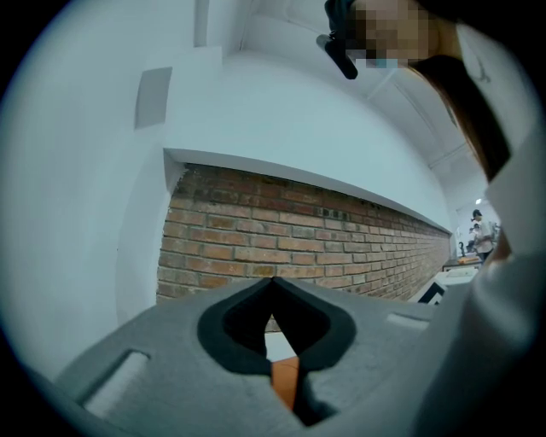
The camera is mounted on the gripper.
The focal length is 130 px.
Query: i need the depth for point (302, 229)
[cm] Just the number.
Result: 59.0
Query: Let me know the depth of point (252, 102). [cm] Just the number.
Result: 51.5
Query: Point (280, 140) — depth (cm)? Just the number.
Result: 49.4
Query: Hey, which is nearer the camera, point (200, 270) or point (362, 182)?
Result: point (200, 270)
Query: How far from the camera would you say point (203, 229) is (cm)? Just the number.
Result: 47.6
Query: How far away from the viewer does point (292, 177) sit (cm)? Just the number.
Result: 55.5
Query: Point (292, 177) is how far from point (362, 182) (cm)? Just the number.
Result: 38.2
